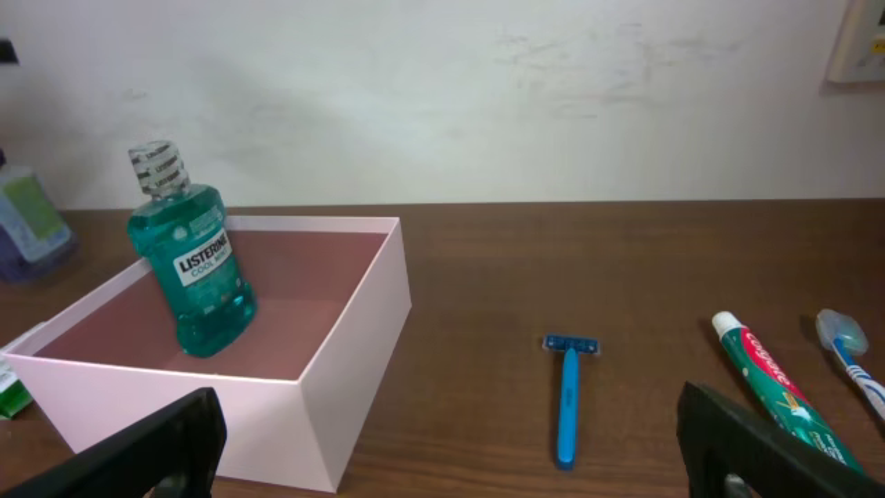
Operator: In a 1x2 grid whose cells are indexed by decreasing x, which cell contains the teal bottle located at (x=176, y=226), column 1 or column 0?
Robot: column 1
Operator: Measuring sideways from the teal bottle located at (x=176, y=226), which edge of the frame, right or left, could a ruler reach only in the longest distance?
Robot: right
